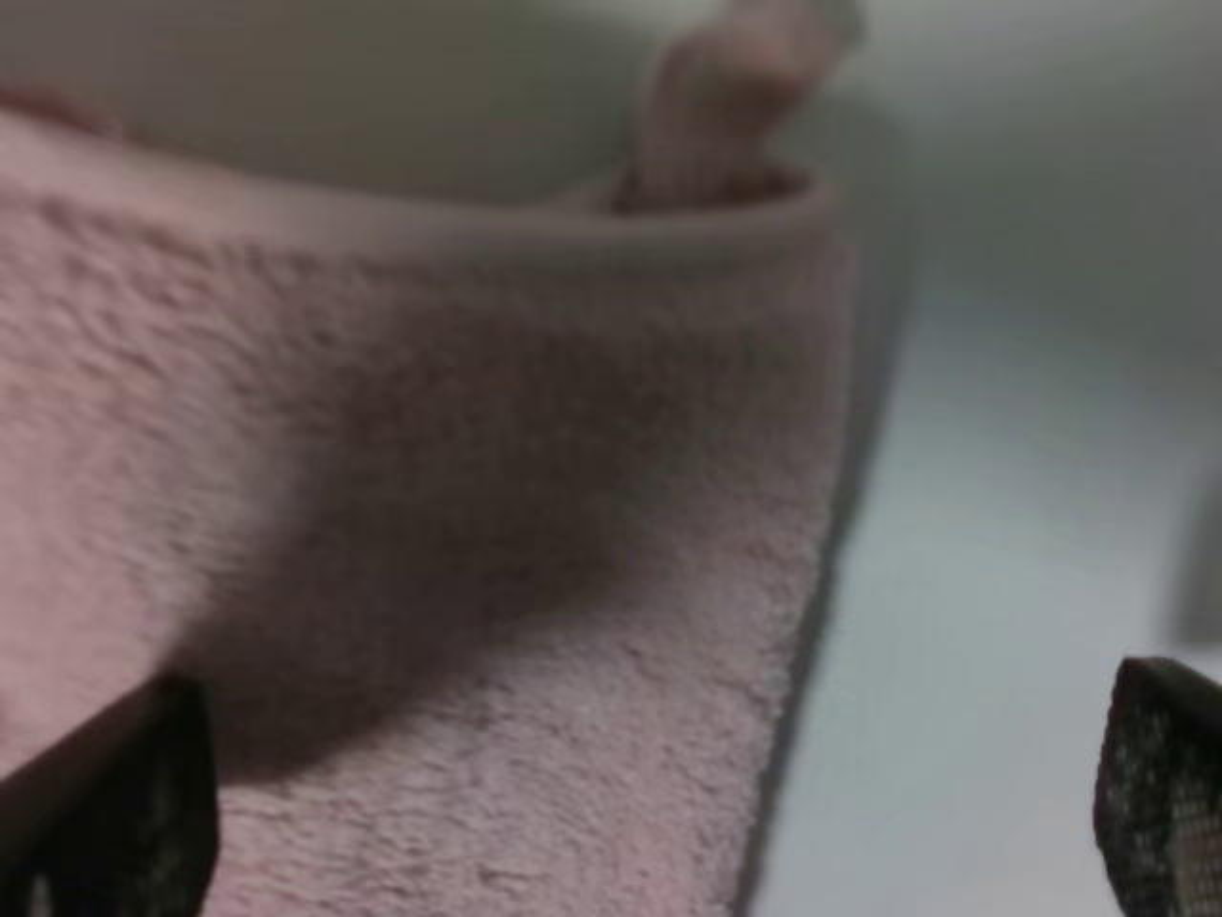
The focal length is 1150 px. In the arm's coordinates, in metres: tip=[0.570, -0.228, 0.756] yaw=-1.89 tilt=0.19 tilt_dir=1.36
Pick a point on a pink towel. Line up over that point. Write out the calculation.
Pink towel: at (461, 486)
Spot straight below the gripper: (673, 674)
Offset right in the picture ≈ -0.020 m
Offset up in the picture ≈ 0.029 m
Picture right, in the arm's axes = (cos(yaw), sin(yaw)) = (cos(-1.89), sin(-1.89)) = (-0.314, -0.949)
Picture up, in the arm's axes = (-sin(yaw), cos(yaw)) = (0.949, -0.314)
Move = offset right × picture right + offset up × picture up = -0.020 × (-0.314, -0.949) + 0.029 × (0.949, -0.314) = (0.034, 0.010) m
Goal = tip + move = (0.570, -0.228) + (0.034, 0.010) = (0.604, -0.218) m
Length of the move = √(0.034² + 0.010²) = 0.035 m
Lined up before moving (within 0.02 m)? 0.035 ≥ 0.02, so no
